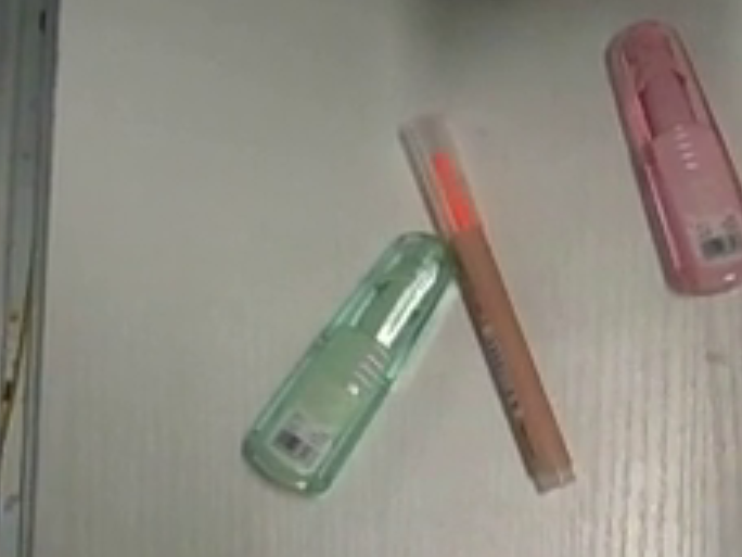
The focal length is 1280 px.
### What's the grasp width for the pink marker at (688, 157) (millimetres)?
Looks like 27 mm.

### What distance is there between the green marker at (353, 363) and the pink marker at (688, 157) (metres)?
About 0.117 m apart.

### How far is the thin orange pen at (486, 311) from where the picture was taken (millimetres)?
The depth is 378 mm.

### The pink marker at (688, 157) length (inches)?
Maybe 3.4 in.

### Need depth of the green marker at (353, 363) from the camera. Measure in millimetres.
The camera is 375 mm from the green marker at (353, 363).

